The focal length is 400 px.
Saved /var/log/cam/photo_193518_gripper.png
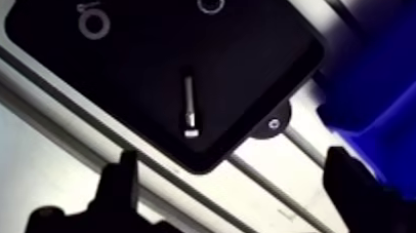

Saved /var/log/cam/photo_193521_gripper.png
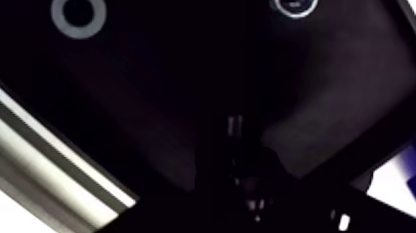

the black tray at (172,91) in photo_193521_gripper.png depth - 17.0 centimetres.
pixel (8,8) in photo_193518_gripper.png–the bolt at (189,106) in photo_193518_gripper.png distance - 16.0 centimetres.
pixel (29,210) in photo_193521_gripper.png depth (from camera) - 19.2 centimetres.
